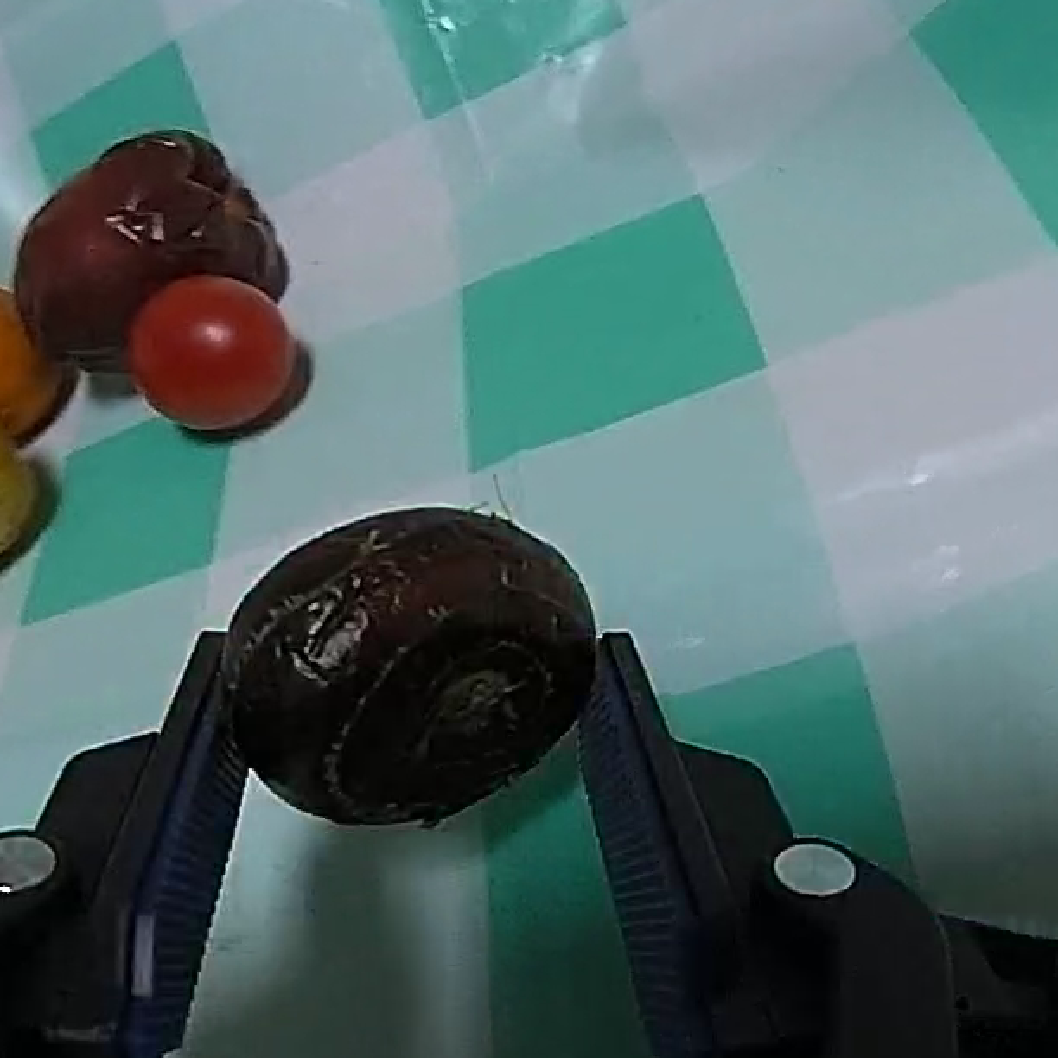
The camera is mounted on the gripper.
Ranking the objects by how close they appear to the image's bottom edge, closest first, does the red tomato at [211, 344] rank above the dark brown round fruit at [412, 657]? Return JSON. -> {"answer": "no"}
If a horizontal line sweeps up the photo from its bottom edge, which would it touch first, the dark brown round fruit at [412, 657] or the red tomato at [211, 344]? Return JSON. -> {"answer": "the dark brown round fruit"}
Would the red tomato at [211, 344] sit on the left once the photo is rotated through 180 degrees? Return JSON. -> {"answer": "no"}
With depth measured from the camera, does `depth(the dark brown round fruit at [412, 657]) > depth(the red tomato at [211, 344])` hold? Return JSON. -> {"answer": "no"}
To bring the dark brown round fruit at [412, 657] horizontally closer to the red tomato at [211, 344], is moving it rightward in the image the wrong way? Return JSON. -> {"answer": "yes"}
